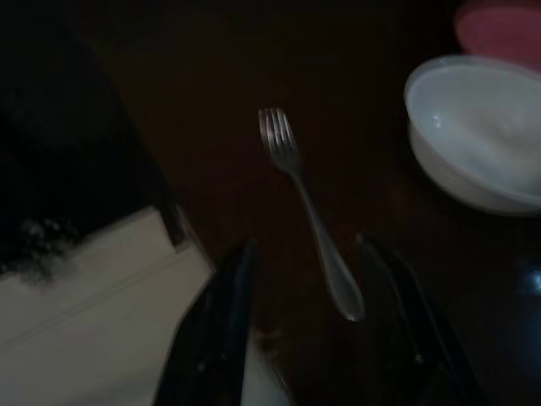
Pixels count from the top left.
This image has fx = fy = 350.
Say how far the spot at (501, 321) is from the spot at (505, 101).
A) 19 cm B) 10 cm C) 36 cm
A
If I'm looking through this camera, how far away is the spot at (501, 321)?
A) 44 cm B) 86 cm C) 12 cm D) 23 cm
D
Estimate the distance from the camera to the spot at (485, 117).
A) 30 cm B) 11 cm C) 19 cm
A
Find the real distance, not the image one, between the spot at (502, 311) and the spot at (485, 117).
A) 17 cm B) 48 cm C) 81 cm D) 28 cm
A
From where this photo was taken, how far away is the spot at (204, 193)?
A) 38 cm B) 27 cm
B
